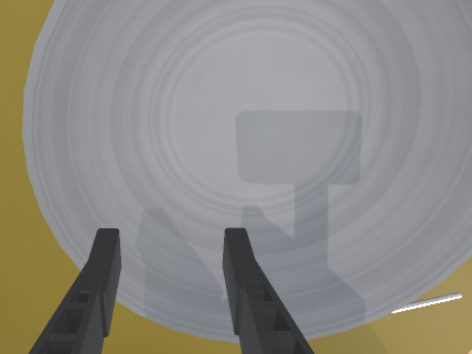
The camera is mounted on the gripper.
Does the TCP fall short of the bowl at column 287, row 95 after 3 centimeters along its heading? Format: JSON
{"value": true}
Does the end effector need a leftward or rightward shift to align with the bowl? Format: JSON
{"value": "right"}
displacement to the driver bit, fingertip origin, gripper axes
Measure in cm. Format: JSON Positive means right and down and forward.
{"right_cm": 14.8, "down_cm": 8.1, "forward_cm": 5.0}
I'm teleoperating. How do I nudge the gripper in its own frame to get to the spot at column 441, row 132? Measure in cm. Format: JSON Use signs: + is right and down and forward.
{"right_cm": 11.0, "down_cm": -3.1, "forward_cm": 3.0}
